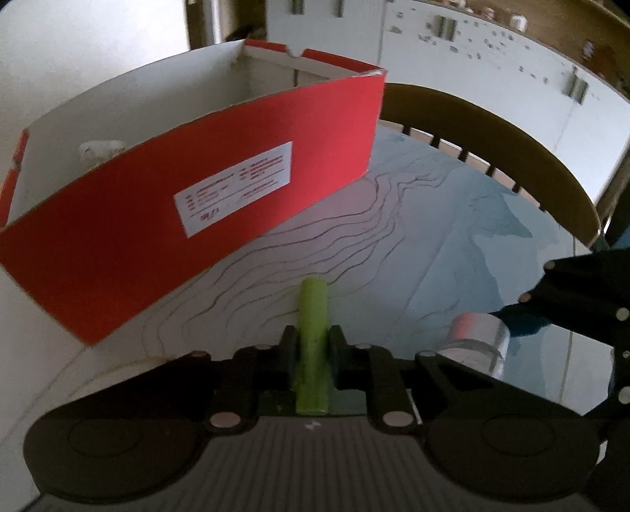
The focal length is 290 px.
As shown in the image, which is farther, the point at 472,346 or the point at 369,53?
the point at 369,53

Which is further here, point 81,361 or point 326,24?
point 326,24

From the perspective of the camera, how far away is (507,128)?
0.339 m

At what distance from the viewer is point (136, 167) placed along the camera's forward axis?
0.111 metres

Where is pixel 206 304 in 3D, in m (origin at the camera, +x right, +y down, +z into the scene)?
(-0.069, 0.027, 0.183)

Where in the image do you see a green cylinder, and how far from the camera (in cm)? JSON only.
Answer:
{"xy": [312, 331], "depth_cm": 15.1}

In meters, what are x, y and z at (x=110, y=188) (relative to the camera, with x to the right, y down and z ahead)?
(-0.090, -0.033, 0.107)

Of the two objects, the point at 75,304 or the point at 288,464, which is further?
the point at 75,304

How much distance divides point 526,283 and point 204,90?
393 millimetres

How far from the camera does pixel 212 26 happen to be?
1942 millimetres

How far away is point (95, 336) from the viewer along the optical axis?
153 millimetres

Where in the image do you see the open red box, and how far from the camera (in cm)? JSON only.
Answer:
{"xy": [197, 205], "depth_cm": 15.5}

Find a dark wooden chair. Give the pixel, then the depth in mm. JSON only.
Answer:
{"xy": [492, 130], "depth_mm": 359}

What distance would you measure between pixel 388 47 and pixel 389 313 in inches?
74.83

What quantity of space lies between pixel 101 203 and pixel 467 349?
0.612 ft

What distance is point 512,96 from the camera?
117.6cm

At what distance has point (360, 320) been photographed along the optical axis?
7.11 inches

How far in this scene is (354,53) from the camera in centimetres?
159.2

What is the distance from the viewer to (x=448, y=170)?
0.294 meters

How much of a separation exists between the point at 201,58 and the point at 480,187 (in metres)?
0.347
